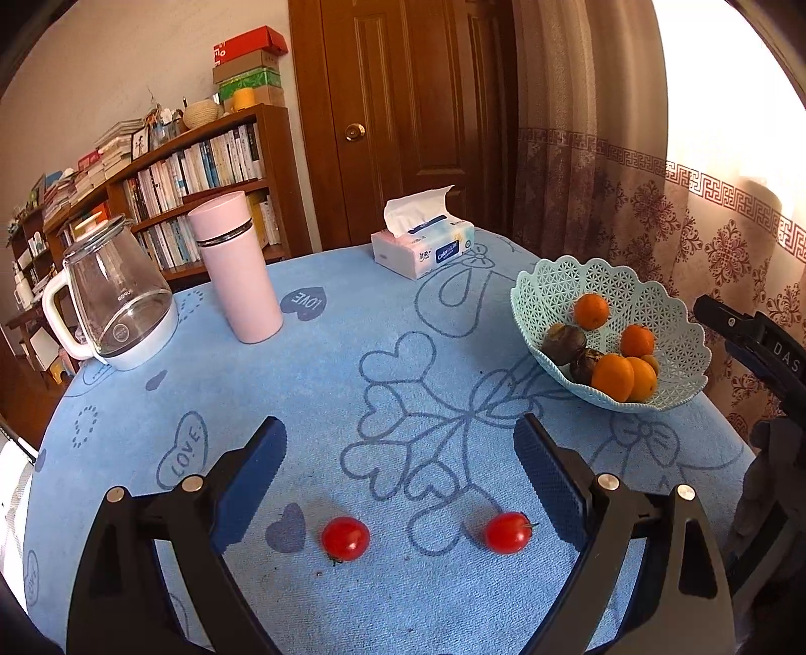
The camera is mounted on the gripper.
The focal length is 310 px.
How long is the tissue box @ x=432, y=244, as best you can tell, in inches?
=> 6 inches.
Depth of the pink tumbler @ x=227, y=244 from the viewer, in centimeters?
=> 26 centimeters.
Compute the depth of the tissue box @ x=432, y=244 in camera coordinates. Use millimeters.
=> 397 millimeters.
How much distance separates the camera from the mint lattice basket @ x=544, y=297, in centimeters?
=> 31 centimeters.
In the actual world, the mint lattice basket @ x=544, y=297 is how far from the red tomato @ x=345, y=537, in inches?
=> 12 inches.
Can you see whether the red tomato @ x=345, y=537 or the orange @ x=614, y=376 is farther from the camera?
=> The orange.
